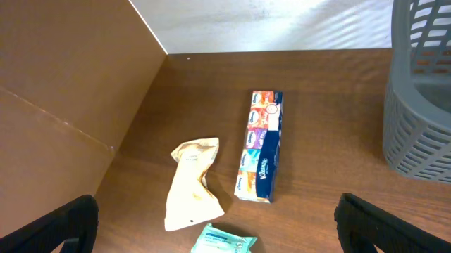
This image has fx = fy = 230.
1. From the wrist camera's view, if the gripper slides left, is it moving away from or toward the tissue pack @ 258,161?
away from
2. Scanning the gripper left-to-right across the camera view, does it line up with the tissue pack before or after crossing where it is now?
after
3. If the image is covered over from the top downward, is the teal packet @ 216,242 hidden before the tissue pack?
no
